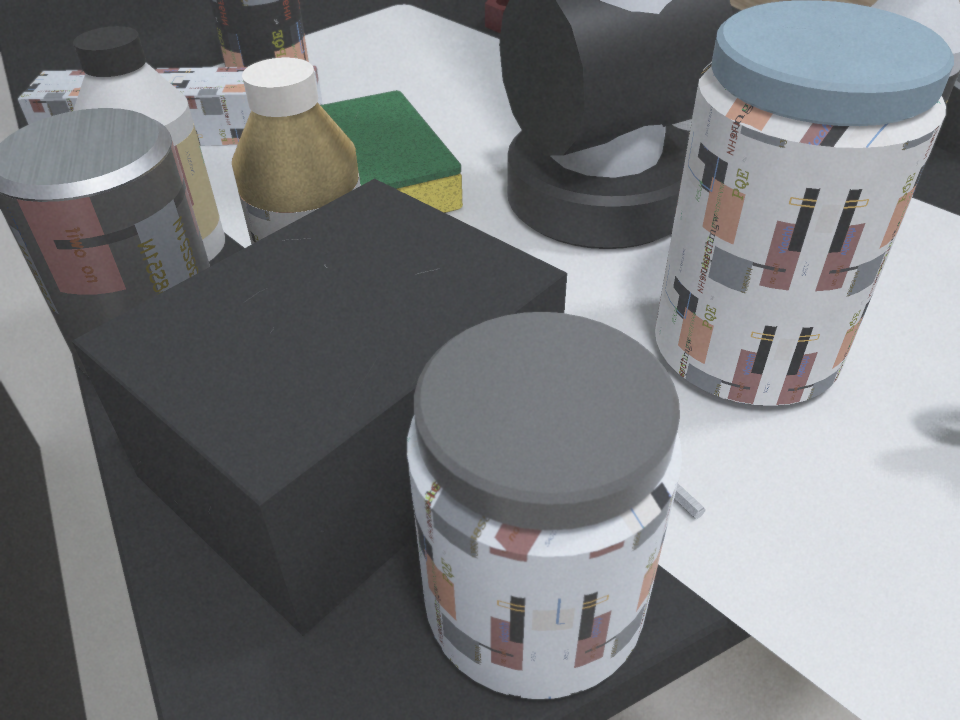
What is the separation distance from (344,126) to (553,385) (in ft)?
1.123

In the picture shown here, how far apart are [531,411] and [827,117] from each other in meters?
0.152

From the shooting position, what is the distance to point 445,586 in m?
0.243

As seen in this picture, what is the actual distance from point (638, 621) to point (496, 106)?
0.434m

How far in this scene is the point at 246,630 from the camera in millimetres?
292

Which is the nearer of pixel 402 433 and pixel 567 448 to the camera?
pixel 567 448

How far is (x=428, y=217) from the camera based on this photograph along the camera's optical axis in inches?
13.61

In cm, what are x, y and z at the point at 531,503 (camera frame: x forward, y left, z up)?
(19.9, -1.3, -3.6)

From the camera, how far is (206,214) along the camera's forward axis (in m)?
0.446

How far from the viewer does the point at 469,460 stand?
0.678 feet

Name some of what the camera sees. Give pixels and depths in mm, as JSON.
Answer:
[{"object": "can", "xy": [99, 214], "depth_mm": 319}, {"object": "box", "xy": [304, 385], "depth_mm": 271}]

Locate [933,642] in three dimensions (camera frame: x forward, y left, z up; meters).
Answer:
(0.284, -0.161, -0.100)

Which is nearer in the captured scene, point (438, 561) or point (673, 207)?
point (438, 561)

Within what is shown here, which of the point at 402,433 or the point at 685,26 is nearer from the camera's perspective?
the point at 402,433

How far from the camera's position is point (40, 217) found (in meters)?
0.316

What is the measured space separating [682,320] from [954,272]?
0.191 metres

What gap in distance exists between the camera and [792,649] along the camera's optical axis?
0.929ft

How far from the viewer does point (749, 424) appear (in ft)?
1.185
